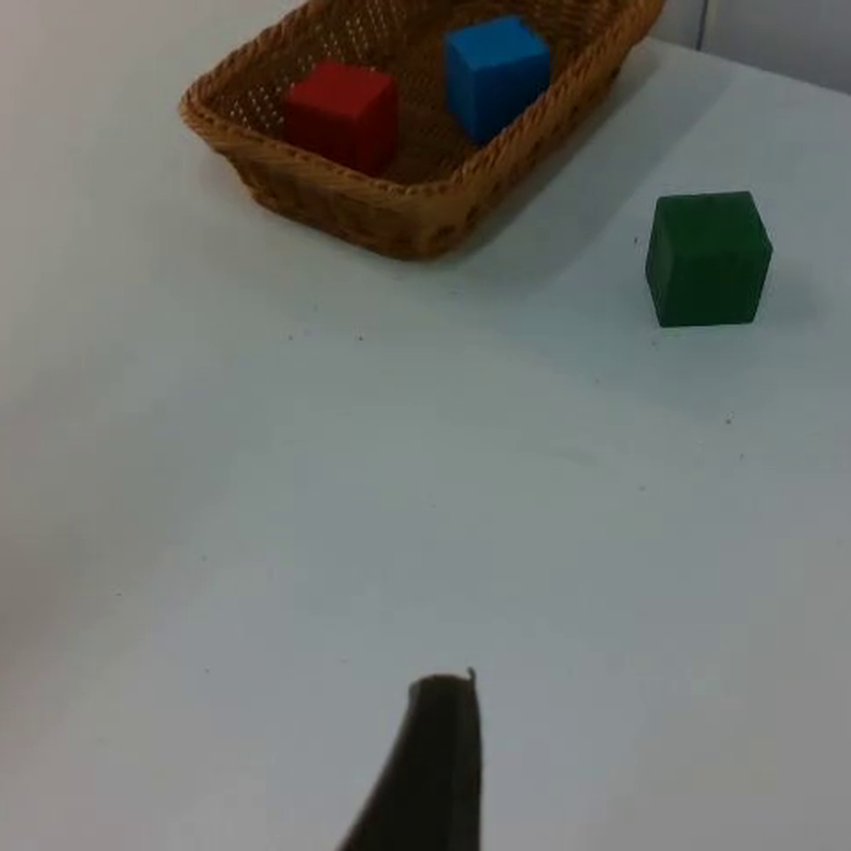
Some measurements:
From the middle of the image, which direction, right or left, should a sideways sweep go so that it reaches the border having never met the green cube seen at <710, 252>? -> Left
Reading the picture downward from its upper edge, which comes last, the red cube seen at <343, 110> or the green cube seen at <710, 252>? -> The green cube
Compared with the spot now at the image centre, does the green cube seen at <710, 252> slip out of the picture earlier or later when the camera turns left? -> Earlier
